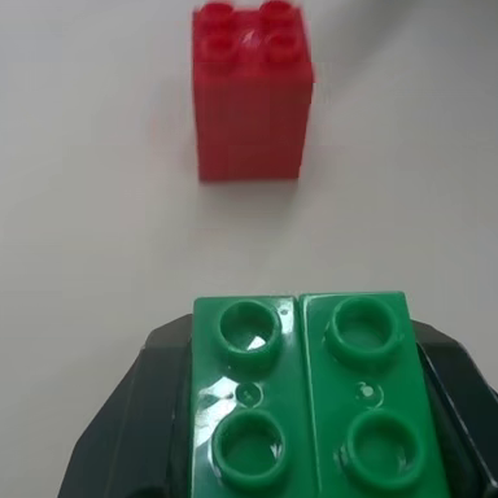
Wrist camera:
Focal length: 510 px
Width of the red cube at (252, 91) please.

3.1cm.

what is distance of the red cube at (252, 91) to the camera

13.3cm.

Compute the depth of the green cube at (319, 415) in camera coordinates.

6.8cm.

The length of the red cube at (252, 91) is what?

4.8cm.

